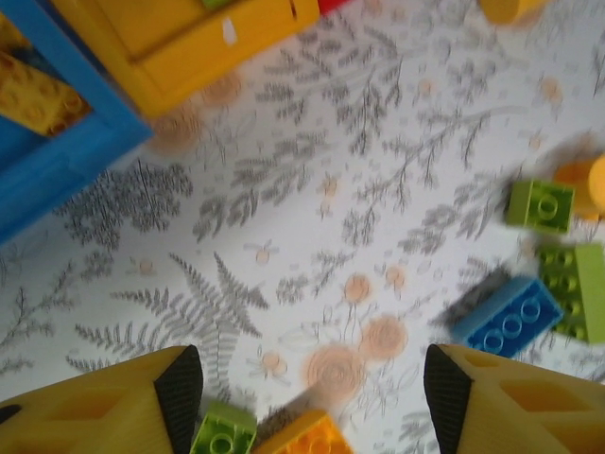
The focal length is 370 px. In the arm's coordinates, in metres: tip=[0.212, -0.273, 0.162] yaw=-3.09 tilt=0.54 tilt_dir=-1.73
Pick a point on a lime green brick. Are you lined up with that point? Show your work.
Lime green brick: at (224, 430)
Where the gripper would land: (283, 297)
Gap right in the picture ≈ -0.036 m
Gap up in the picture ≈ -0.076 m
Picture right, in the arm's axes = (cos(yaw), sin(yaw)) = (cos(-3.09), sin(-3.09)) = (-0.999, -0.052)
Picture up, in the arm's axes = (-sin(yaw), cos(yaw)) = (0.052, -0.999)
Move = gap right * picture right + gap up * picture up = -0.036 * (-0.999, -0.052) + (-0.076) * (0.052, -0.999) = (0.032, 0.078) m
New position = tip + move = (0.212, -0.273) + (0.032, 0.078) = (0.244, -0.195) m
Distance to move = sqrt(0.032^2 + 0.078^2) = 0.084 m
Lined up (within 0.02 m)? 0.084 >= 0.02, so no
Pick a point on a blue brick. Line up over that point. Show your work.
Blue brick: at (506, 317)
Where the gripper would land: (283, 297)
Gap right in the picture ≈ 0.140 m
Gap up in the picture ≈ -0.014 m
Picture right, in the arm's axes = (cos(yaw), sin(yaw)) = (cos(-3.09), sin(-3.09)) = (-0.999, -0.052)
Picture up, in the arm's axes = (-sin(yaw), cos(yaw)) = (0.052, -0.999)
Move = gap right * picture right + gap up * picture up = 0.140 * (-0.999, -0.052) + (-0.014) * (0.052, -0.999) = (-0.141, 0.007) m
New position = tip + move = (0.212, -0.273) + (-0.141, 0.007) = (0.071, -0.266) m
Distance to move = sqrt((-0.141)^2 + 0.007^2) = 0.141 m
Lined up to begin with (within 0.02 m)? 0.141 >= 0.02, so no
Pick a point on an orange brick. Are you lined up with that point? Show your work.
Orange brick: at (302, 438)
Where the gripper would land: (283, 297)
Gap right in the picture ≈ 0.011 m
Gap up in the picture ≈ -0.084 m
Picture right, in the arm's axes = (cos(yaw), sin(yaw)) = (cos(-3.09), sin(-3.09)) = (-0.999, -0.052)
Picture up, in the arm's axes = (-sin(yaw), cos(yaw)) = (0.052, -0.999)
Move = gap right * picture right + gap up * picture up = 0.011 * (-0.999, -0.052) + (-0.084) * (0.052, -0.999) = (-0.015, 0.083) m
New position = tip + move = (0.212, -0.273) + (-0.015, 0.083) = (0.197, -0.190) m
Distance to move = sqrt((-0.015)^2 + 0.083^2) = 0.084 m
Lined up (within 0.02 m)? 0.084 >= 0.02, so no
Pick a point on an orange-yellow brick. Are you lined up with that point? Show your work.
Orange-yellow brick: at (33, 95)
Where the gripper would land: (283, 297)
Gap right in the picture ≈ -0.142 m
Gap up in the picture ≈ 0.119 m
Picture right, in the arm's axes = (cos(yaw), sin(yaw)) = (cos(-3.09), sin(-3.09)) = (-0.999, -0.052)
Picture up, in the arm's axes = (-sin(yaw), cos(yaw)) = (0.052, -0.999)
Move = gap right * picture right + gap up * picture up = -0.142 * (-0.999, -0.052) + 0.119 * (0.052, -0.999) = (0.148, -0.111) m
New position = tip + move = (0.212, -0.273) + (0.148, -0.111) = (0.360, -0.384) m
Distance to move = sqrt(0.148^2 + (-0.111)^2) = 0.185 m
Lined up (within 0.02 m)? 0.185 >= 0.02, so no
